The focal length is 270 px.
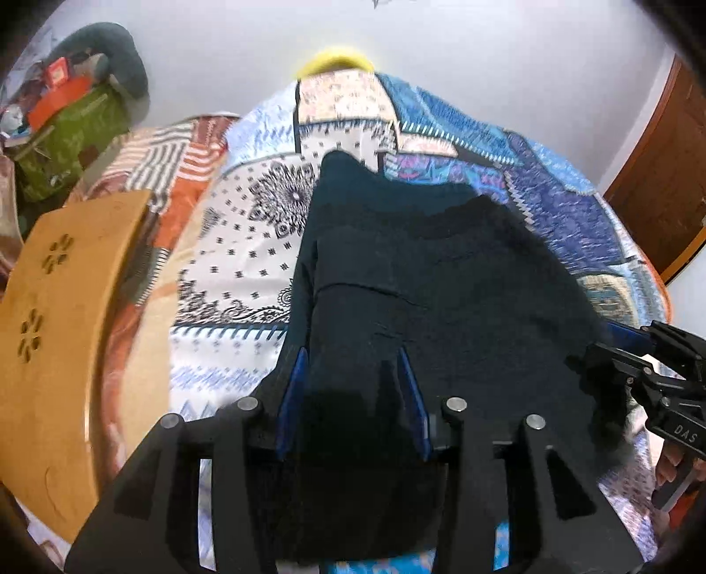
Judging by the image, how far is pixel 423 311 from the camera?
15.9 cm

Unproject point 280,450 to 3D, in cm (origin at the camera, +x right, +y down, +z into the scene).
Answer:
(-2.0, 4.6, 6.3)

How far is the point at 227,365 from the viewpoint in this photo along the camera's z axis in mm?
187

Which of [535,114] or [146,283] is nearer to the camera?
[146,283]

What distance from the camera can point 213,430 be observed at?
0.066 m

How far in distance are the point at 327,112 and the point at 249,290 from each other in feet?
0.823

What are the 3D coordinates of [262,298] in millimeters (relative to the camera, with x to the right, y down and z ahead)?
(-79, 11, 226)

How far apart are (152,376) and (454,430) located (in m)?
0.218

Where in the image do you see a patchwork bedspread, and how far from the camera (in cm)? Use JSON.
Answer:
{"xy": [247, 247], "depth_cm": 23.6}

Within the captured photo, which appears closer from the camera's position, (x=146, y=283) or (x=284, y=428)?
(x=284, y=428)

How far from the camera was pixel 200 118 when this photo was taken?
45.9 cm

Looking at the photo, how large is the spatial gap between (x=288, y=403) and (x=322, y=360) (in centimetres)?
4.6

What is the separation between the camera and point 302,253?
0.221m

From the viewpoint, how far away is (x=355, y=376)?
0.118m

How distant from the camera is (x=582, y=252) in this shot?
29.3 centimetres

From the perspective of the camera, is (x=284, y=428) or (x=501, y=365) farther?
(x=501, y=365)

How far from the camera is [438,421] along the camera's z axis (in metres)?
0.072
